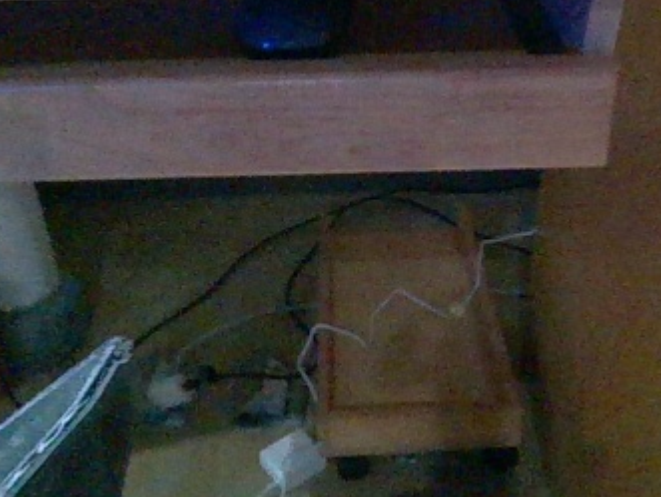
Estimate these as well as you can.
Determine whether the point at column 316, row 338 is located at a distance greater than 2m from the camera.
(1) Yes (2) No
(2)
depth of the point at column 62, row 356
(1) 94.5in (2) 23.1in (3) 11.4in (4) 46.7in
(4)
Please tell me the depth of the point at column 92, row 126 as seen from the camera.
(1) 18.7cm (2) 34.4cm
(2)
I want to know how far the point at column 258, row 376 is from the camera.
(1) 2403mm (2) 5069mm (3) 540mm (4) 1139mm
(4)
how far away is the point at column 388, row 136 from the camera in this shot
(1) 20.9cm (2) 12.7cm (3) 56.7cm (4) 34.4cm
(4)
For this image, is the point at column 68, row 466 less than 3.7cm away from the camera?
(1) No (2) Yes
(1)
